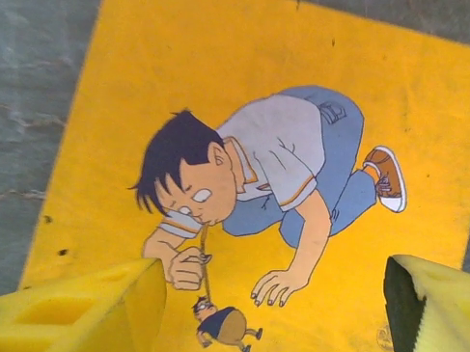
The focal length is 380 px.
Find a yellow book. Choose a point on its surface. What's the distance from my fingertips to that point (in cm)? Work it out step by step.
Where the fingertips would meet: at (270, 276), depth ≈ 9.4 cm
Yellow book: at (268, 144), depth ≈ 13.2 cm
Forward = object depth − fingertip depth = 13.2 − 9.4 = 3.8 cm
Right of the fingertips ≈ 0.0 cm
Down from the fingertips ≈ -3.2 cm
Total distance = √(forward² + right² + down²) = √(3.8² + 0.0² + (-3.2)²) = 5.0 cm
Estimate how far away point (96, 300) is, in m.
0.071
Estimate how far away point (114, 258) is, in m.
0.127
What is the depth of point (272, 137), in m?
0.132
